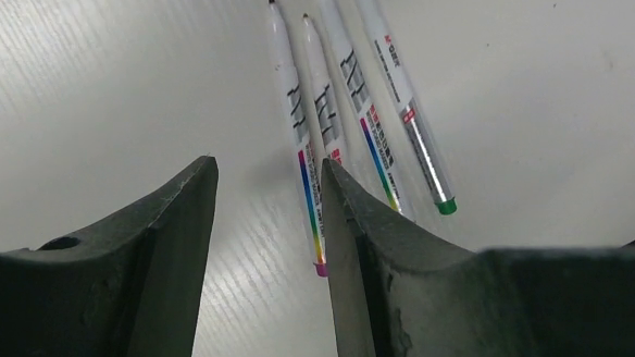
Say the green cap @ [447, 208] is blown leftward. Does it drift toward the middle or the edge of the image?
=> The middle.
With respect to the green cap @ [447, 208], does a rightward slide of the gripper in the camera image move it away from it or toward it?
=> Toward it.
